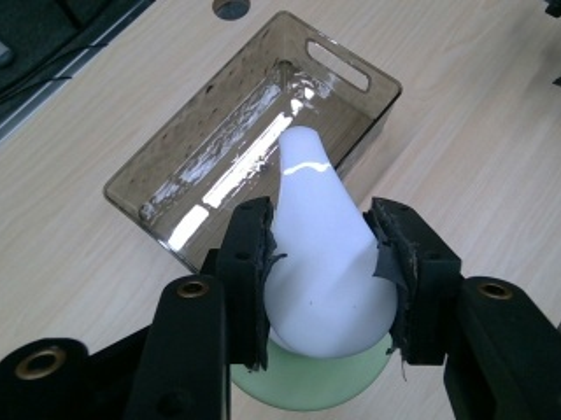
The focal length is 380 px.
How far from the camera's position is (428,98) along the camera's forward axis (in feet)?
1.47

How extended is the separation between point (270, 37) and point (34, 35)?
3.972ft

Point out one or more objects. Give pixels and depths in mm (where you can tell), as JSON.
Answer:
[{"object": "empty bin", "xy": [134, 186], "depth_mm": 380}, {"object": "green shoulder", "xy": [311, 394]}]

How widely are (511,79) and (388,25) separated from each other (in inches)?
6.43

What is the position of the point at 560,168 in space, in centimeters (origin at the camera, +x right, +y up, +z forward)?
(31.3, 4.6, 41.7)

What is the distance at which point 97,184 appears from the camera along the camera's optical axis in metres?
0.43

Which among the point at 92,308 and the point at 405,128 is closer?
the point at 92,308

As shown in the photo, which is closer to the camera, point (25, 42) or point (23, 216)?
point (23, 216)

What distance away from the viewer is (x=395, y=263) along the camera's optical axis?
9.0cm

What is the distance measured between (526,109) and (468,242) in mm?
183

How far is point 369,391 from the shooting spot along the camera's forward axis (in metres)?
0.36

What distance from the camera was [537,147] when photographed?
0.42m

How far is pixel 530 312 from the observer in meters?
0.06

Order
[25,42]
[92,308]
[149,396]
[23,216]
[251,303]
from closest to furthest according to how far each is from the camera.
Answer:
[149,396]
[251,303]
[92,308]
[23,216]
[25,42]

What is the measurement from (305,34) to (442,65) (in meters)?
0.18

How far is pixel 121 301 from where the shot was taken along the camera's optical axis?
1.283 feet

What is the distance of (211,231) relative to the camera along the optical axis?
0.41 meters

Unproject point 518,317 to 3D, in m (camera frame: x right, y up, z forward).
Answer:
(0.039, -0.018, 0.061)
